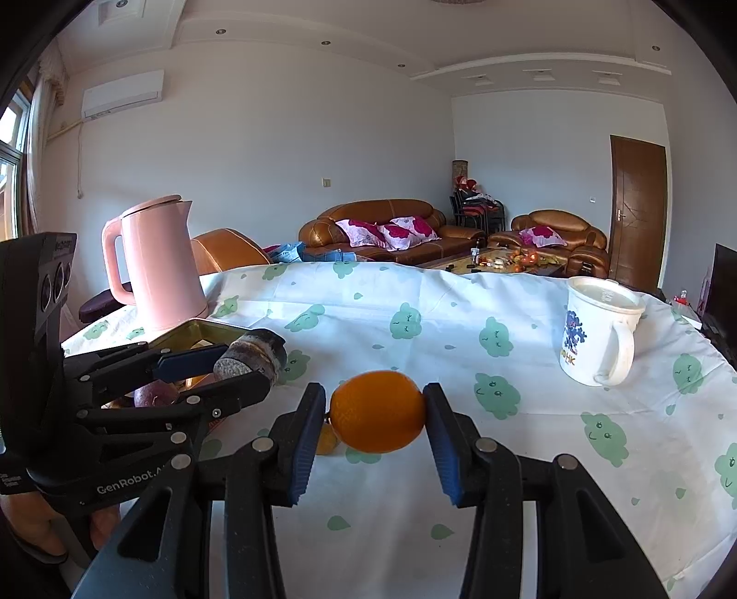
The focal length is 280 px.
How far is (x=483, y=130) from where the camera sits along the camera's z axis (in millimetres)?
3457

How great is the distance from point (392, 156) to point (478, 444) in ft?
12.549

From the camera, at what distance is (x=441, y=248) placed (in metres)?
2.790

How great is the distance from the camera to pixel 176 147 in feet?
5.487

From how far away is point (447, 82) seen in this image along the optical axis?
3.003 meters

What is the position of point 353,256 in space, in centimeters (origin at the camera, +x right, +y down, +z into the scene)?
(-11.6, -37.1, 169.0)

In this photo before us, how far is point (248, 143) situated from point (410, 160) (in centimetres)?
221.8

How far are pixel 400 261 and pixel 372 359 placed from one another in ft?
7.204

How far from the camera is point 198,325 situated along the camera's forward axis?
334mm

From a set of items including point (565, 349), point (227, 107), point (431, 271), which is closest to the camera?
point (565, 349)

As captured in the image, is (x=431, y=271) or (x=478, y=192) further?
(x=478, y=192)

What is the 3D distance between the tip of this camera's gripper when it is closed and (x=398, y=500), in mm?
87

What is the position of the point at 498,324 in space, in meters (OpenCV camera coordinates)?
(0.165, 0.009, 0.345)

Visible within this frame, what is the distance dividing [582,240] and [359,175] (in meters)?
2.810

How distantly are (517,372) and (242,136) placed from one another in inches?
112.09

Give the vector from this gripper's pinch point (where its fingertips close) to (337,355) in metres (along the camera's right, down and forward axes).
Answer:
(-0.041, 0.007, 0.193)

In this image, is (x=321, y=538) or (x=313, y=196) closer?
(x=321, y=538)

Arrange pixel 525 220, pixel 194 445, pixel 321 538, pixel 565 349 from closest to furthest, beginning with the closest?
pixel 194 445
pixel 321 538
pixel 565 349
pixel 525 220

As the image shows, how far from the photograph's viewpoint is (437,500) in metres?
0.152

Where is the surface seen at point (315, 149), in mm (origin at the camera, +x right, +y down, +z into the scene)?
(-598, -1779, 2577)

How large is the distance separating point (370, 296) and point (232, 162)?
251.6cm

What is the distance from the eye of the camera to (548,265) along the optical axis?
189.5 cm

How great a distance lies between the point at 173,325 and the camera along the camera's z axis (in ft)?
1.280

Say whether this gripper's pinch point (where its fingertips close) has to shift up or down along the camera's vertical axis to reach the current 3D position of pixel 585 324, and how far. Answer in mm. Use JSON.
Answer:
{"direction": "up", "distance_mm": 30}

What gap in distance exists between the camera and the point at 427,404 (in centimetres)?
10.7

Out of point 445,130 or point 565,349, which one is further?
point 445,130

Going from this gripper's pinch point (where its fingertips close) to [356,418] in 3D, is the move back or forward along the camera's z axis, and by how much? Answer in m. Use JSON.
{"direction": "back", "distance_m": 0.026}
